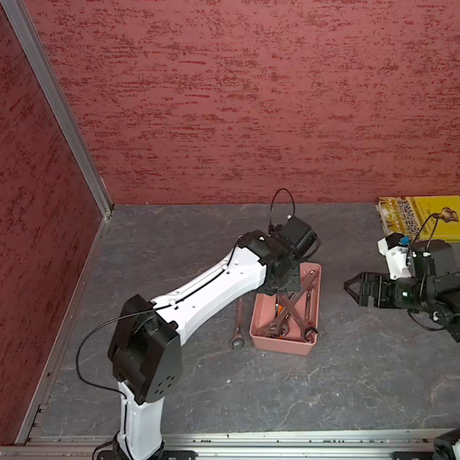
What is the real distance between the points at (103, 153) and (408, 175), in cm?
93.8
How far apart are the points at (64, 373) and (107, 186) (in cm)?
59.0
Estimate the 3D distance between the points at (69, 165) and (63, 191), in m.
0.08
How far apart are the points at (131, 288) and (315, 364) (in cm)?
54.1
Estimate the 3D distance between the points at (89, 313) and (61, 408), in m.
0.24
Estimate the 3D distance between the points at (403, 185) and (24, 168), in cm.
105.4
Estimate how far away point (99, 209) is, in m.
1.24
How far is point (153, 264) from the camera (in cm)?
109.5
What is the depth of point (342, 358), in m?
0.91
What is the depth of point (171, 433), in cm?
80.3
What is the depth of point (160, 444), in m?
0.65
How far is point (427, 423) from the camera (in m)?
0.83
